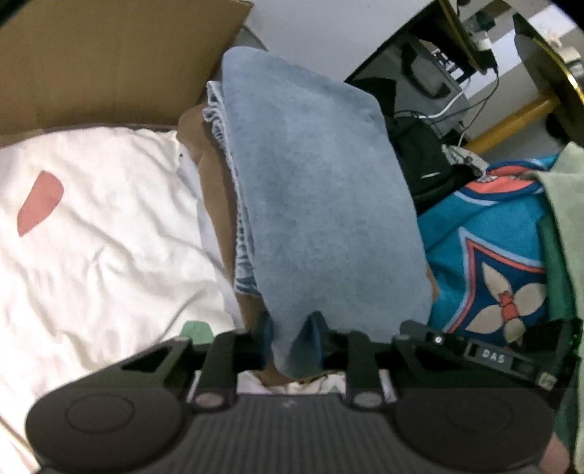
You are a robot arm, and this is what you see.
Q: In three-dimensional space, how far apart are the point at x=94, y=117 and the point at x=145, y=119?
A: about 7.5 cm
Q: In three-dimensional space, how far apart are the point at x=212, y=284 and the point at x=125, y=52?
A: about 28.4 cm
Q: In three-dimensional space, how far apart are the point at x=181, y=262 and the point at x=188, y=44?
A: about 24.4 cm
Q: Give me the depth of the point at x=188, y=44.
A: about 21.1 cm
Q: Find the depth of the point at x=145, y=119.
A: about 29.8 cm
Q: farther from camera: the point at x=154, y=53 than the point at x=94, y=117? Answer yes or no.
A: no
